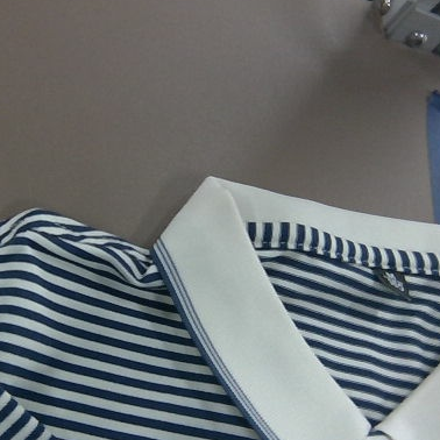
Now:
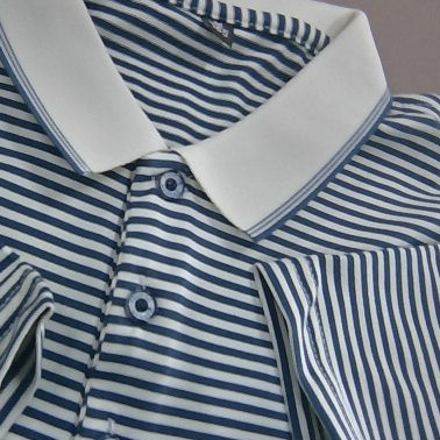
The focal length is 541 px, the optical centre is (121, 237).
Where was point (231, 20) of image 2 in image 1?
[400, 267]
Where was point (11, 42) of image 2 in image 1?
[205, 328]
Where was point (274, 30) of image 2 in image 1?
out of view
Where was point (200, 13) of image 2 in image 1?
[371, 265]
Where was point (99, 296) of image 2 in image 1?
out of view
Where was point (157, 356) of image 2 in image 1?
out of view
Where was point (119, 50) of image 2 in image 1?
[298, 312]
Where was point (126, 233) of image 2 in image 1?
out of view
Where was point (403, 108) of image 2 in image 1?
out of view
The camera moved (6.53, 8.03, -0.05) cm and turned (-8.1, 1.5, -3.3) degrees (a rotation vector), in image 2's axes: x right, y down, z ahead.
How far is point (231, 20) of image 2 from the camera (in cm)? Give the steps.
In image 1: (400, 267)
Lens distortion: small
With the camera's turn undone = (400, 267) rotated by (8.1, -1.5, 3.3) degrees = (382, 206)
Shift in y = 206 - 20 = 186 px
Pixels from centre = 206 - 237 = -31 px
Depth = (focal length * move down - pixels from centre * move ahead) / shift = (541 * 8.03 - (-31) * (-0.05)) / 186 = (4344.23 - 1.55) / 186 = 4342.68 / 186 = 23.3 cm
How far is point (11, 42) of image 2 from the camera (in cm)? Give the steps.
In image 1: (205, 328)
Lens distortion: small
With the camera's turn undone = (205, 328) rotated by (8.1, -1.5, 3.3) degrees = (186, 255)
Shift in y = 255 - 42 = 213 px
Pixels from centre = 255 - 237 = 18 px
Depth = (focal length * move down - pixels from centre * move ahead) / shift = (541 * 8.03 - 18 * (-0.05)) / 213 = (4344.23 - (-0.9)) / 213 = 4345.13 / 213 = 20.4 cm
